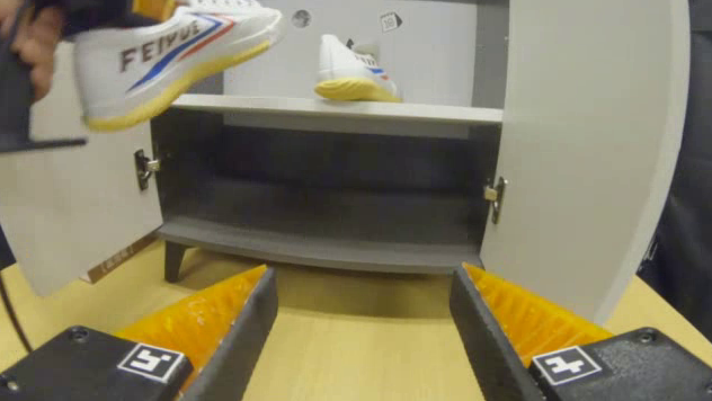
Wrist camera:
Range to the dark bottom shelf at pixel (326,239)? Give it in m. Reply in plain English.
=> In camera coordinates, the dark bottom shelf at pixel (326,239) has a depth of 0.49 metres.
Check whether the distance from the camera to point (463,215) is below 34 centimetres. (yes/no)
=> no
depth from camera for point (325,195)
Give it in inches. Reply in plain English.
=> The z-distance from the camera to point (325,195) is 25 inches.
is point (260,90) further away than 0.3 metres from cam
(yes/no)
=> yes
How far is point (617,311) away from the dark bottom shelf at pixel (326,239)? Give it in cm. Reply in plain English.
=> The real-world distance between point (617,311) and the dark bottom shelf at pixel (326,239) is approximately 52 centimetres.
